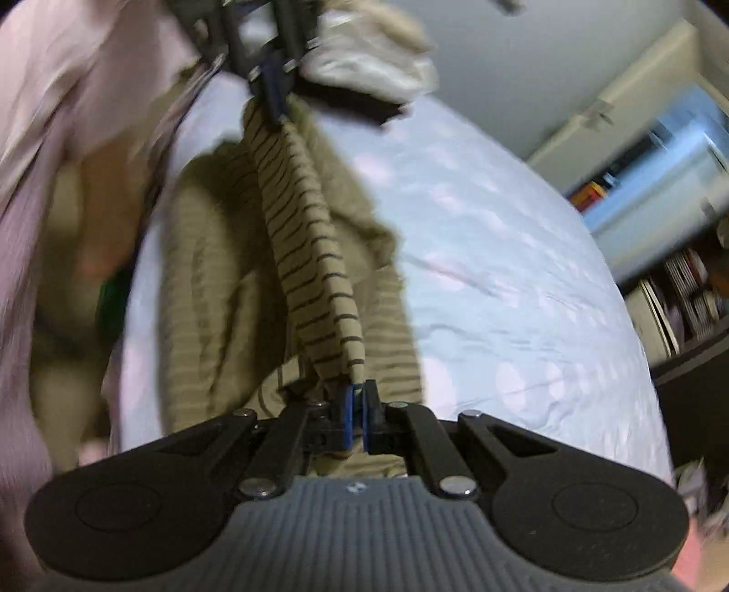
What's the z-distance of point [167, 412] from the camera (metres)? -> 0.190 m
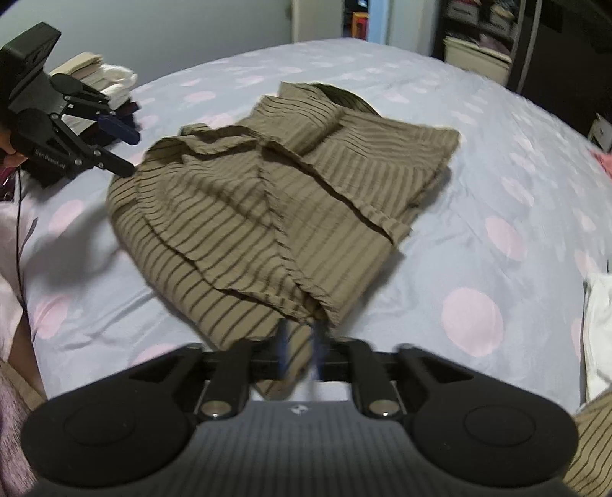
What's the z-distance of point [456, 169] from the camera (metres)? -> 0.397 m
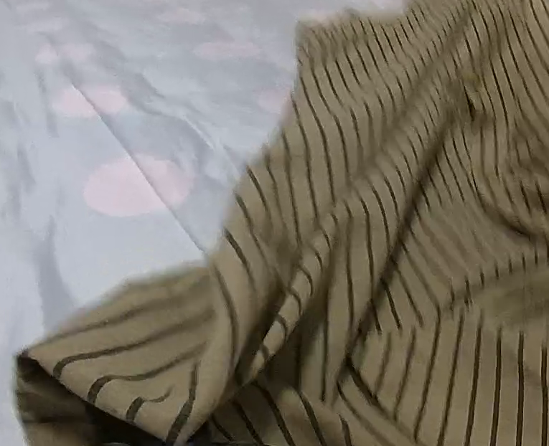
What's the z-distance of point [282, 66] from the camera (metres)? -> 0.534 m
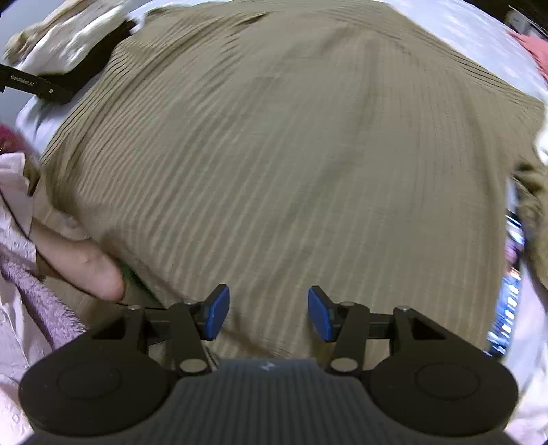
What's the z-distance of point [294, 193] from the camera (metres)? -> 0.218 m
